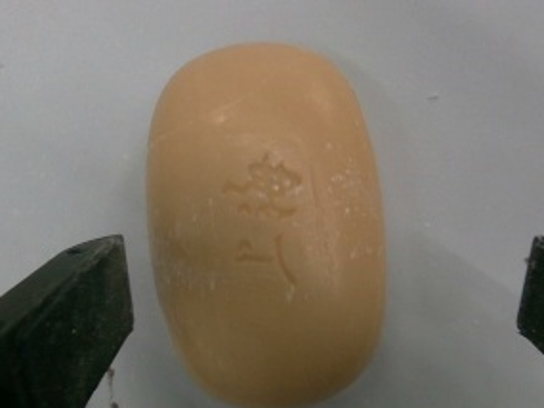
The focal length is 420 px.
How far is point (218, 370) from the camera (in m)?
0.096
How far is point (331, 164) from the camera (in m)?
0.092
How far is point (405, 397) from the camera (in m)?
0.118
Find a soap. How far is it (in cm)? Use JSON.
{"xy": [266, 199], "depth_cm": 9.0}
